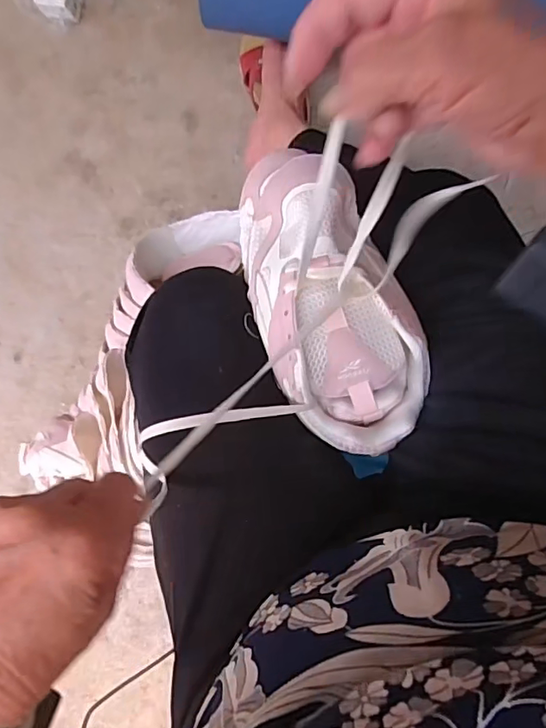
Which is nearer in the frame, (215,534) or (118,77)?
(215,534)

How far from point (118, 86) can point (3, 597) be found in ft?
2.674

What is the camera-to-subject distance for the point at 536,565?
0.894 feet

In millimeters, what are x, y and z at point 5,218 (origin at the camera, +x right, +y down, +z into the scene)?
(-414, -226, 848)

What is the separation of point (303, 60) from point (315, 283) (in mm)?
171

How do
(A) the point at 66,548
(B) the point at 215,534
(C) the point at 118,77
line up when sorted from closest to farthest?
(A) the point at 66,548 < (B) the point at 215,534 < (C) the point at 118,77

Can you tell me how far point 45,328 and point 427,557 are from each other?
72.0cm

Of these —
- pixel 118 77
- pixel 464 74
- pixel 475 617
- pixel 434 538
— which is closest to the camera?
pixel 464 74

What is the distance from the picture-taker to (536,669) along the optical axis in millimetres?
206

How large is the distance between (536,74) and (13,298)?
2.707ft

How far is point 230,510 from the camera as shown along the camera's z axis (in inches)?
14.31

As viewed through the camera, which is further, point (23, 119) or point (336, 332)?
point (23, 119)

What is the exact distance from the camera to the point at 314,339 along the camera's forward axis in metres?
0.373

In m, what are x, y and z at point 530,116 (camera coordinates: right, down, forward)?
(0.090, -0.086, 0.185)

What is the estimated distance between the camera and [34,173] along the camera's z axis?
83.9cm

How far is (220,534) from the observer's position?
360 millimetres

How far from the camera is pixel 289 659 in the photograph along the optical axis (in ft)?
0.907

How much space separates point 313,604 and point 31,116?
84.6 cm

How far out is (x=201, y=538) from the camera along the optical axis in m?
0.360

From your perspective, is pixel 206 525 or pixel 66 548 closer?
pixel 66 548

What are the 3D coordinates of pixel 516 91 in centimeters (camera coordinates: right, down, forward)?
(8.2, -9.2, 17.9)

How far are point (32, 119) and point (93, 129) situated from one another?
0.329ft

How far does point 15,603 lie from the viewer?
0.197 metres
